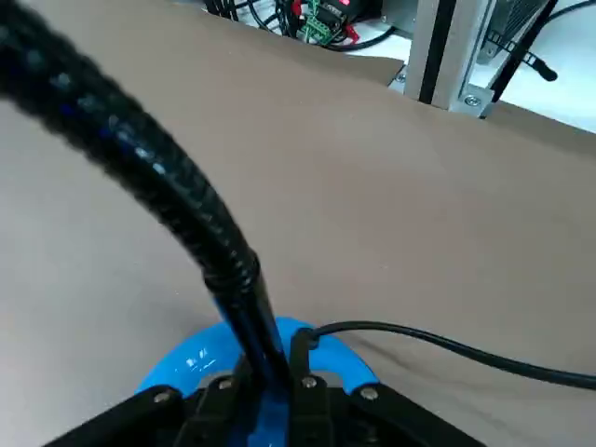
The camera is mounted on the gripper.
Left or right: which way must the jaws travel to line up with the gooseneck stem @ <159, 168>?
Left
